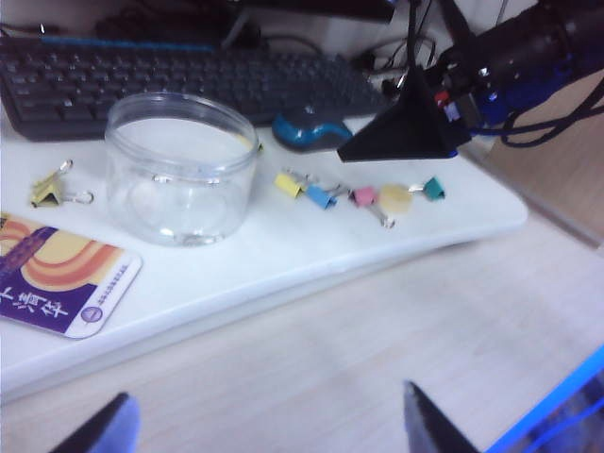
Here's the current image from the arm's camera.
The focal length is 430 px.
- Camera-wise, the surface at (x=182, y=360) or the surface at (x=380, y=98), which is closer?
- The surface at (x=182, y=360).
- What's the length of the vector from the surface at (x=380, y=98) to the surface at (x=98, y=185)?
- 39.4cm.
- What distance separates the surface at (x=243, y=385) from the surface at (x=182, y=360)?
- 4.5cm.
